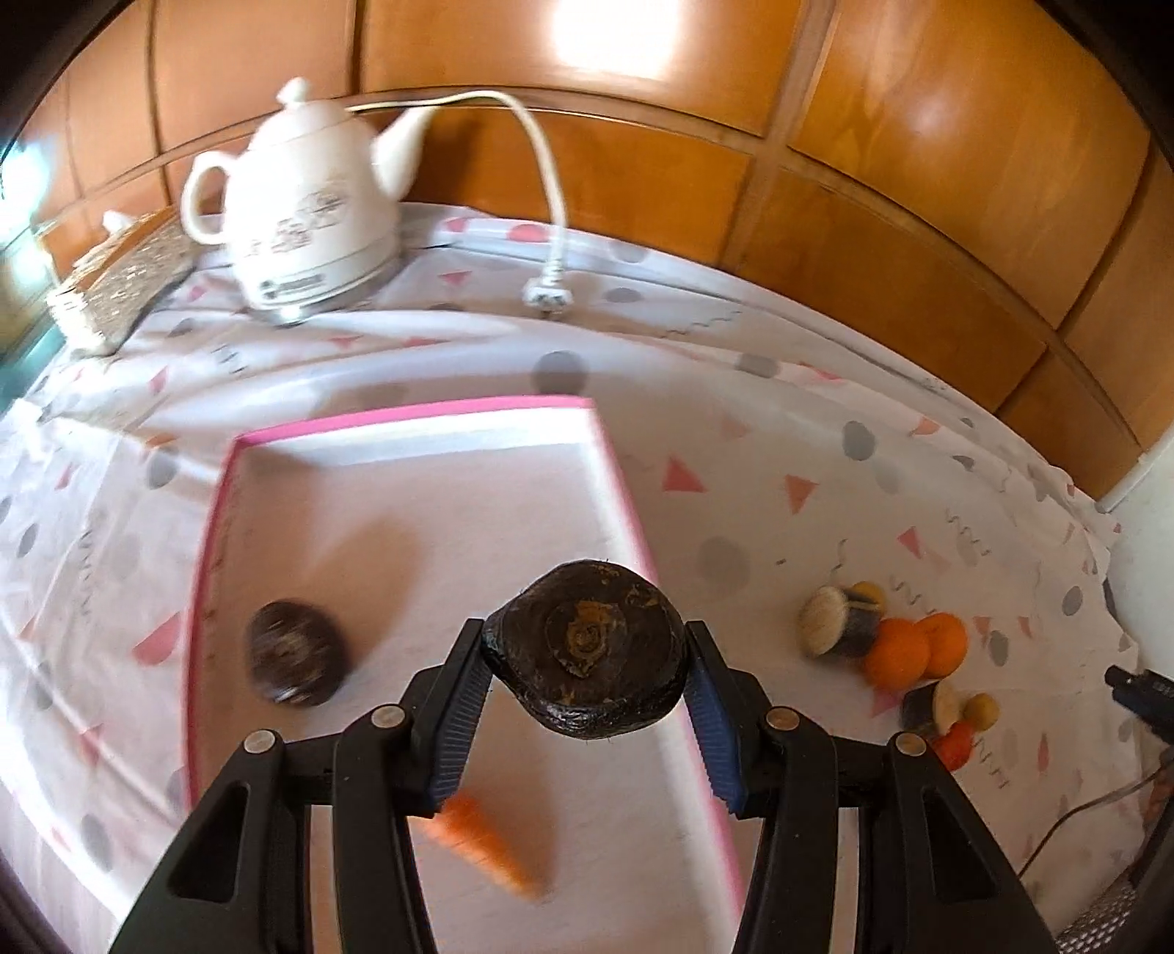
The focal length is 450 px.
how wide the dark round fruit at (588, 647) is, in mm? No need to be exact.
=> about 43mm
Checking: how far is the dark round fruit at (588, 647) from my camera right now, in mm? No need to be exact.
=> about 99mm
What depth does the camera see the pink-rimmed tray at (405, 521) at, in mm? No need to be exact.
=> about 198mm
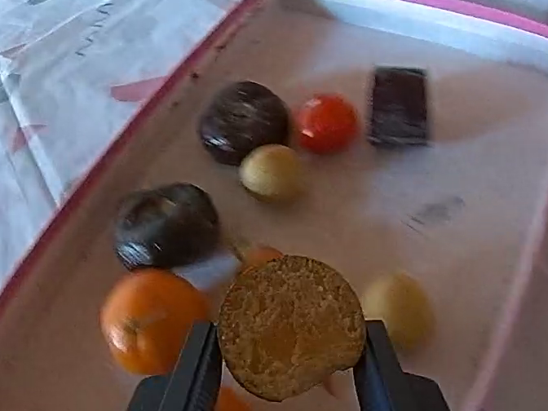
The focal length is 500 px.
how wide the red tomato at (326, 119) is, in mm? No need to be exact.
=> about 27mm
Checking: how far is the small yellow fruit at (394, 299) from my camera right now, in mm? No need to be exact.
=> about 171mm
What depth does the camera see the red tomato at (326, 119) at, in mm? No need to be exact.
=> about 221mm
